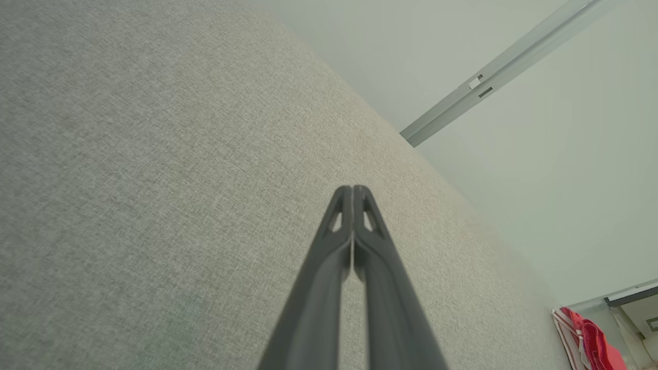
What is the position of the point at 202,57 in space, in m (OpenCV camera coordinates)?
(-0.100, -0.102, 0.231)

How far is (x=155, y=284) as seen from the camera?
0.458 ft

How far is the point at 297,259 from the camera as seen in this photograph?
0.194 meters

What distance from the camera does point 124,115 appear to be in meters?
0.167

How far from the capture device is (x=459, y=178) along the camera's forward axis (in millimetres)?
758

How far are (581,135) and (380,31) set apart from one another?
513 millimetres

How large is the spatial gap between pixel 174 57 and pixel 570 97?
723mm

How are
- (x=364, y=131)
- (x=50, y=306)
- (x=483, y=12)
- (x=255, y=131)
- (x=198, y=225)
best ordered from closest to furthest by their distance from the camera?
(x=50, y=306) → (x=198, y=225) → (x=255, y=131) → (x=364, y=131) → (x=483, y=12)

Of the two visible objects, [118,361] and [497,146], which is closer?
[118,361]

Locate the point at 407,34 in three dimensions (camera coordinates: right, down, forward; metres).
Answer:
(0.161, -0.310, 0.576)

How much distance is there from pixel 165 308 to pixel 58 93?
12.5 cm

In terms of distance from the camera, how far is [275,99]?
0.264m

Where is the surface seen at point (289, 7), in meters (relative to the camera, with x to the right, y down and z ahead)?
(-0.081, -0.368, 0.590)

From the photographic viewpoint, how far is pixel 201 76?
0.220m

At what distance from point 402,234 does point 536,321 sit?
1.047 feet

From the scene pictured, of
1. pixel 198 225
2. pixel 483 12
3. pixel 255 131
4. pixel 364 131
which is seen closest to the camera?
pixel 198 225

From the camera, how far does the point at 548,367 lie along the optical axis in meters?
0.361

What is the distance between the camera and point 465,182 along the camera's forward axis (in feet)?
2.496

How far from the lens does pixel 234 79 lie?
0.794 ft

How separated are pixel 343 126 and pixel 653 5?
605mm

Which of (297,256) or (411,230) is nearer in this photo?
(297,256)

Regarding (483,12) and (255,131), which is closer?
(255,131)

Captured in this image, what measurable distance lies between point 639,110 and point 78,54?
88.4 cm
